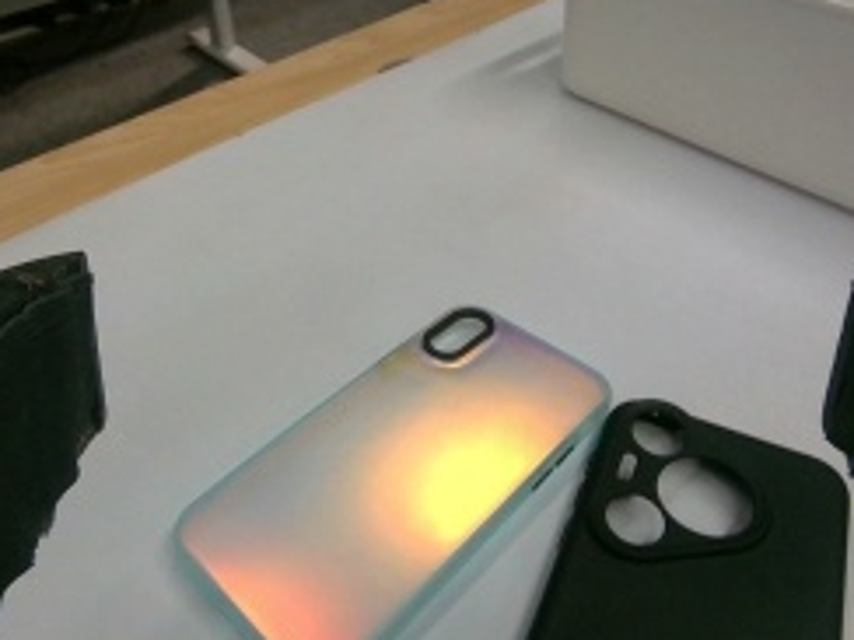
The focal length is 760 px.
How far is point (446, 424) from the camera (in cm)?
25.6
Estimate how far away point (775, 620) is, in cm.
20.4
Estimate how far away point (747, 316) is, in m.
0.308
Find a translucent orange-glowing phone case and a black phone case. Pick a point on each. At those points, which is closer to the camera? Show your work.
Translucent orange-glowing phone case: at (327, 536), depth ≈ 22.8 cm
Black phone case: at (698, 606), depth ≈ 20.7 cm
Compare the depths: 20.7 < 22.8
Closer to the camera: black phone case
